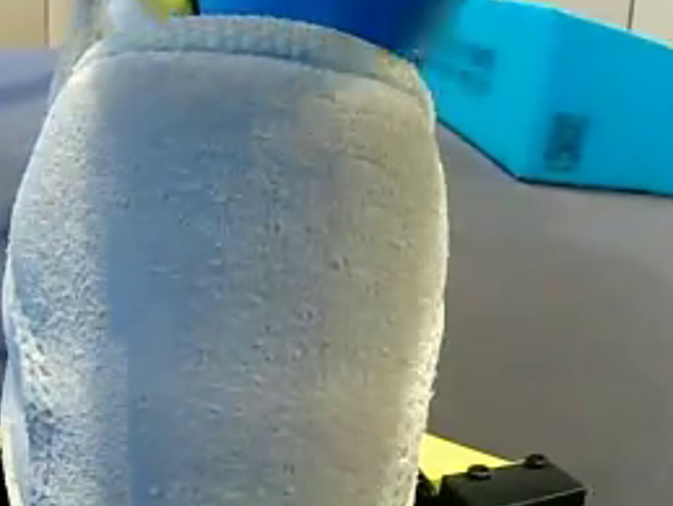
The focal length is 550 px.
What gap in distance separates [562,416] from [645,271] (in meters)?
0.180

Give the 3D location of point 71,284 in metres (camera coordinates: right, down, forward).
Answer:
(-0.030, 0.004, 0.057)

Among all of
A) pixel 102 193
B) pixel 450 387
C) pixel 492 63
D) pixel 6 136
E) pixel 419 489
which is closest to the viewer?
pixel 102 193

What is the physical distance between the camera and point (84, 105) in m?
0.056

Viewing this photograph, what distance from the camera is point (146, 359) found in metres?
0.057

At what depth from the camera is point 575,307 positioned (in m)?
0.265

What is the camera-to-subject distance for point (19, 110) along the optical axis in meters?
0.431

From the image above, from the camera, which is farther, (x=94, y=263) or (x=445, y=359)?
(x=445, y=359)

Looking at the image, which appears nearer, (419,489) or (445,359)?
(419,489)

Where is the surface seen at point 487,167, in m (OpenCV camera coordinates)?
(0.131, -0.071, 0.453)

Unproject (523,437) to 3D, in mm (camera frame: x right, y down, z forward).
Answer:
(68, 64, 178)

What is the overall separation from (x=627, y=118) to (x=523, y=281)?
25.2 cm

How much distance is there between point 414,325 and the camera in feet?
0.221

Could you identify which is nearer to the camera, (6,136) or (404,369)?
(404,369)

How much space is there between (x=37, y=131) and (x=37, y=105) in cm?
9.1

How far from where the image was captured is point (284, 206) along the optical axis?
0.193ft

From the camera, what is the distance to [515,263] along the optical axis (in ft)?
0.981

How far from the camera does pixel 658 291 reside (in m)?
0.295

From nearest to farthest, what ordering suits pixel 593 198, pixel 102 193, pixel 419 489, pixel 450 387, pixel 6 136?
pixel 102 193 → pixel 419 489 → pixel 450 387 → pixel 6 136 → pixel 593 198

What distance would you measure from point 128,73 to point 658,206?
51.4cm

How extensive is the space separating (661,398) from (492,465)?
0.162 metres

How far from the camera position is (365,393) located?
64 mm

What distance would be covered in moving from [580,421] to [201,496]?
176 millimetres
